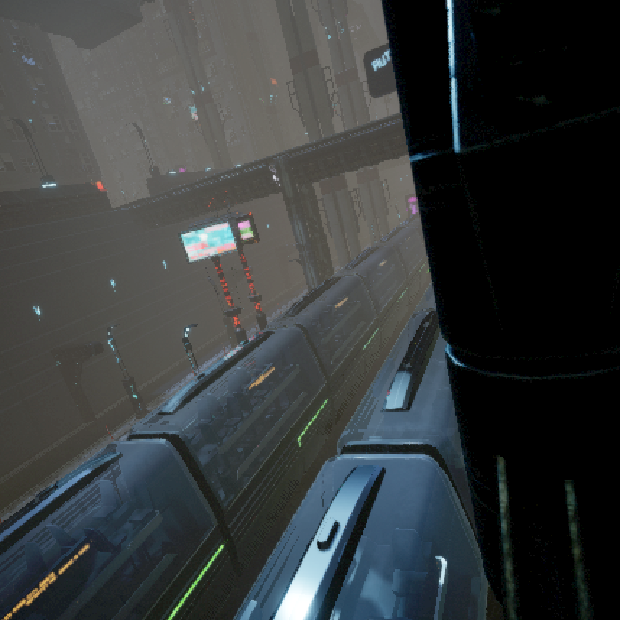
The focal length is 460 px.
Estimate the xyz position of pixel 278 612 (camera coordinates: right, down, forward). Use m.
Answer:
(-0.36, 3.39, 4.86)

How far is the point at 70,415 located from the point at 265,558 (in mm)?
18917

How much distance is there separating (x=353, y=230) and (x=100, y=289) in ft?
66.0

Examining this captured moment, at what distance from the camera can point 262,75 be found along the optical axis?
66949 millimetres

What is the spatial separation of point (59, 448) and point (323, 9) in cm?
4301

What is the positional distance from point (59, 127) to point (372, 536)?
46.0 metres

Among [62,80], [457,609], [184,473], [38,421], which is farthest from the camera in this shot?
[62,80]

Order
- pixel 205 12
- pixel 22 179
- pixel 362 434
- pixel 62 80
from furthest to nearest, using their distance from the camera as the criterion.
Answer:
pixel 205 12
pixel 62 80
pixel 22 179
pixel 362 434

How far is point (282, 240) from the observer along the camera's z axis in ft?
183

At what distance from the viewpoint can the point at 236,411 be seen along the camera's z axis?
566 inches

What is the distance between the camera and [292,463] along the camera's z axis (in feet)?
51.6

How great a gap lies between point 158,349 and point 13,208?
13.0 metres

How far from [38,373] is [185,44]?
1566 inches

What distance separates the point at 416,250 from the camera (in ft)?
134

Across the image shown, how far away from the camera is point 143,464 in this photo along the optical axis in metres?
11.9

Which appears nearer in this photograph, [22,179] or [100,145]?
[22,179]

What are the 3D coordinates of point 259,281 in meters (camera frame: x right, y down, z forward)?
(-5.34, -2.82, 49.65)

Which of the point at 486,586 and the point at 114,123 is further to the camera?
the point at 114,123

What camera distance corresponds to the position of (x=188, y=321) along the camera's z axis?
3861cm

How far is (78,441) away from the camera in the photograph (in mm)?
25698

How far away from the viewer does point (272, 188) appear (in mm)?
30449

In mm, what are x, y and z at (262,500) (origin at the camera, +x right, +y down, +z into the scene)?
(-1471, 5924, 13756)
